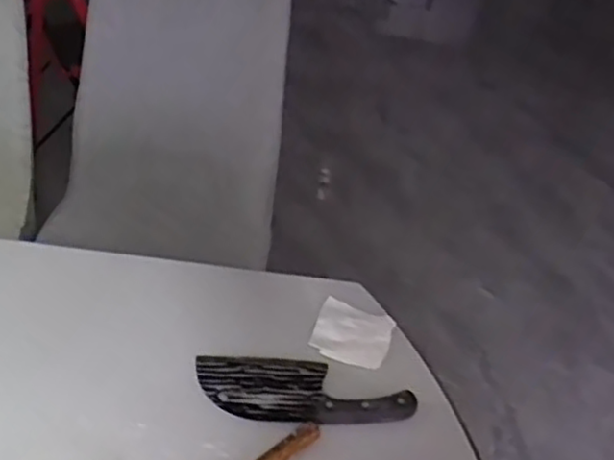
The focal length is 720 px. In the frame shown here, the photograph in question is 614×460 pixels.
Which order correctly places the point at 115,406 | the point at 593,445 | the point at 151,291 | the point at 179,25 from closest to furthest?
the point at 115,406 < the point at 151,291 < the point at 179,25 < the point at 593,445

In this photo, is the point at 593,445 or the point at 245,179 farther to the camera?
the point at 593,445

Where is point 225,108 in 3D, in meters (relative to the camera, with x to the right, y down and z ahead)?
(-0.171, -0.251, 1.478)

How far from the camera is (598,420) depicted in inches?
74.05

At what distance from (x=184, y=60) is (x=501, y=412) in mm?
1135

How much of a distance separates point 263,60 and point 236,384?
811 mm

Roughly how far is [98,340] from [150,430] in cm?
14.9

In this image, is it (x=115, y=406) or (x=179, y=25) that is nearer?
(x=115, y=406)

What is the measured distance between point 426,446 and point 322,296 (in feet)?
0.771

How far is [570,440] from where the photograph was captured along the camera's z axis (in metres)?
1.822

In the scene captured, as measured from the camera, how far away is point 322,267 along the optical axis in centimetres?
225.3

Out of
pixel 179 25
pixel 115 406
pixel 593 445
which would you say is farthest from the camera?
pixel 593 445

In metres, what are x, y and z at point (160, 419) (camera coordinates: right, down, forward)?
(-0.167, 0.217, 0.799)

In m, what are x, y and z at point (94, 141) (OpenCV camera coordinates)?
(-0.449, -0.188, 1.475)

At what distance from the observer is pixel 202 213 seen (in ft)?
4.978

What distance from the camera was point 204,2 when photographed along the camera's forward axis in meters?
1.429

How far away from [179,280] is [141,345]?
109 millimetres

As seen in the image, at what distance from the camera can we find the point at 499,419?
182.0cm

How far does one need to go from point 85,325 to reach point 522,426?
127.9 cm

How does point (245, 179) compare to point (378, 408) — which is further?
point (245, 179)

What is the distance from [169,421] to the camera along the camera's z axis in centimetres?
79.6

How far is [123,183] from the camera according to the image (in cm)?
149.1

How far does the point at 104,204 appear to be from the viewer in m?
1.484
